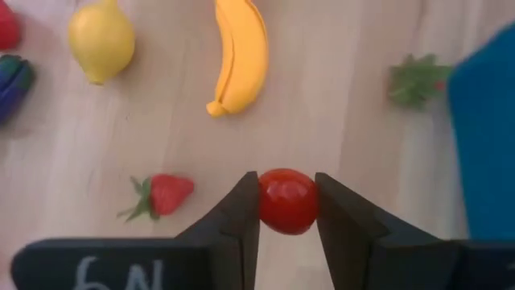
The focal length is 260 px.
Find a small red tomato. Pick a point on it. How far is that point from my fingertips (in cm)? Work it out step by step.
Where the fingertips would meet: at (282, 188), depth ≈ 10.9 cm
Small red tomato: at (287, 200), depth ≈ 9.4 cm
Ahead = object depth − fingertip depth = 9.4 − 10.9 = -1.5 cm
Right of the fingertips ≈ 0.1 cm
Down from the fingertips ≈ 0.2 cm
Total distance = √(ahead² + right² + down²) = √((-1.5)² + 0.1² + 0.2²) = 1.5 cm
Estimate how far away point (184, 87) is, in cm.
21.7
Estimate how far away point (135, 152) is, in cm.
21.5
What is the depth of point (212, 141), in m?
0.215
